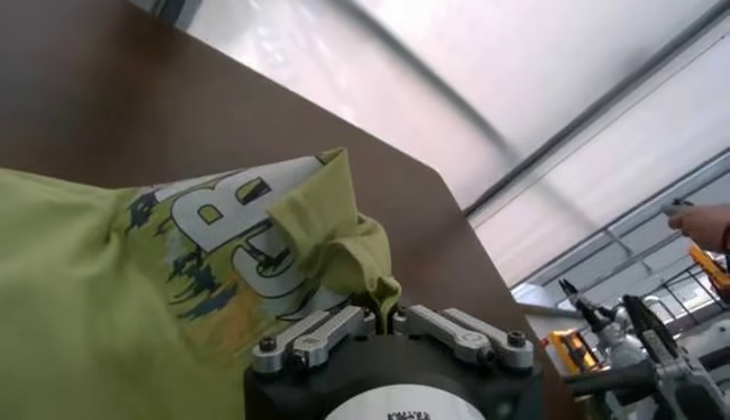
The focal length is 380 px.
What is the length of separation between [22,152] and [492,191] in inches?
52.85

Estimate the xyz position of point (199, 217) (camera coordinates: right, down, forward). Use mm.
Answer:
(-115, 4, 256)

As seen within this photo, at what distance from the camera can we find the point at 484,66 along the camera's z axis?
0.958 metres

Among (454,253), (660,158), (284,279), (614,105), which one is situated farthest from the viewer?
(660,158)

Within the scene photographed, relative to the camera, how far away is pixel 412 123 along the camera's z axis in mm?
1031

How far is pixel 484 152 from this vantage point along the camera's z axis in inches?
48.24

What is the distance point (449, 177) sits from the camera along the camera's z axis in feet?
4.162

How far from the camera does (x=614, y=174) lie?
5.319 feet

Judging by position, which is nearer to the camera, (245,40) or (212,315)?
(212,315)

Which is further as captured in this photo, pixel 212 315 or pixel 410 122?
pixel 410 122

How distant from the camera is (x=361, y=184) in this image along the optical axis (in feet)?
1.955

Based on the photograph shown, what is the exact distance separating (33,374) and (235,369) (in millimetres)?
108

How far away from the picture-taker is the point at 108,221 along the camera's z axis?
266 millimetres

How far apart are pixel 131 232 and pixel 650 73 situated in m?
1.477

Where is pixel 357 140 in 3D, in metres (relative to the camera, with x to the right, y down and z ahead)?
(-0.017, -0.130, 0.691)

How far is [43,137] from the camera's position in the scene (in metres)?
0.281

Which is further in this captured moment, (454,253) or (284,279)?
(454,253)

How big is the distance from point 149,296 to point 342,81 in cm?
71.4

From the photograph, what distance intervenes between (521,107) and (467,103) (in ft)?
0.657

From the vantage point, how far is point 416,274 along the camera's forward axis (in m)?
0.551

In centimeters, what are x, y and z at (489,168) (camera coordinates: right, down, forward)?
(42.7, -15.0, 130.0)

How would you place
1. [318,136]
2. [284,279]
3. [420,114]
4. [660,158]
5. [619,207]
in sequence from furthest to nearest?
[619,207], [660,158], [420,114], [318,136], [284,279]

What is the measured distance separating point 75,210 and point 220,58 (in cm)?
34.7
